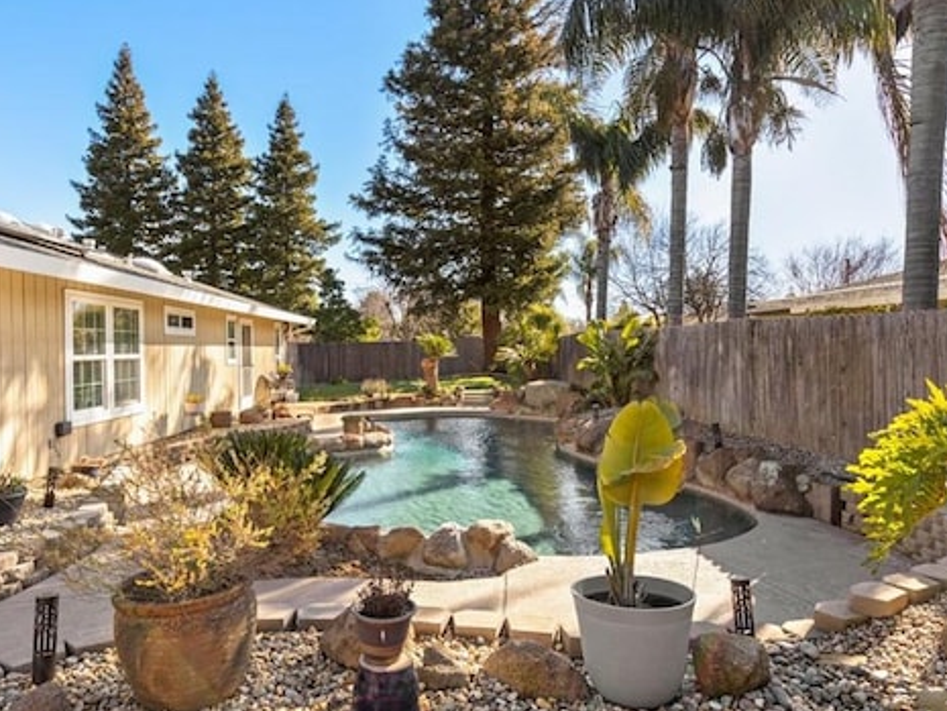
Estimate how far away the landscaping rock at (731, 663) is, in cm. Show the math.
Opposite edges: (692, 663), (770, 663)
Physical span ≈ 34.5 cm
Span in pixels = 770 − 692 = 78 px
Focal length ≈ 640 px
Distance from the camera = focal length × physical span ÷ span in pixels = 640 × 34.5 ÷ 78 = 283.1 cm
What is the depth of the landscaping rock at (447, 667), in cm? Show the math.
Opposite edges: (417, 671), (469, 671)
Physical span ≈ 23.8 cm
Span in pixels = 469 − 417 = 52 px
Distance from the camera = focal length × physical span ÷ span in pixels = 640 × 23.8 ÷ 52 = 292.9 cm
